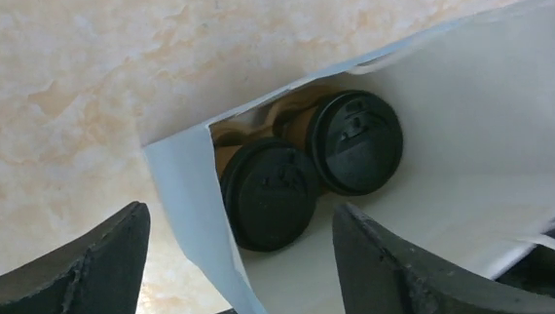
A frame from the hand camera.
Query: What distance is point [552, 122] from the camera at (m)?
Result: 0.263 m.
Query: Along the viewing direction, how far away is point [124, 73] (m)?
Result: 0.397 m.
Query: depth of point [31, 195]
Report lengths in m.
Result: 0.364 m.
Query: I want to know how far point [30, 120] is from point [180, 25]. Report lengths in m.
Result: 0.171 m.
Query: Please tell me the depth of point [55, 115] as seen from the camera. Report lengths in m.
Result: 0.373 m.
